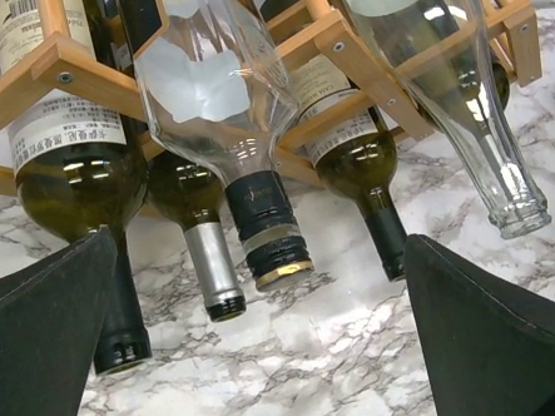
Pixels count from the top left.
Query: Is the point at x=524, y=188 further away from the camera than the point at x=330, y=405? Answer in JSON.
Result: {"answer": false}
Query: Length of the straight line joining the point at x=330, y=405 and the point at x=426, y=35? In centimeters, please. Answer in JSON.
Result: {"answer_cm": 30.8}
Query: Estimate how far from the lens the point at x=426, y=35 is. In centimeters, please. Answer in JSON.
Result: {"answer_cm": 29.4}
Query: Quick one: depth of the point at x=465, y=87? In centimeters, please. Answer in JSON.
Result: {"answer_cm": 28.8}
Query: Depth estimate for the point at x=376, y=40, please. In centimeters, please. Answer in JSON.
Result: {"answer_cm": 31.7}
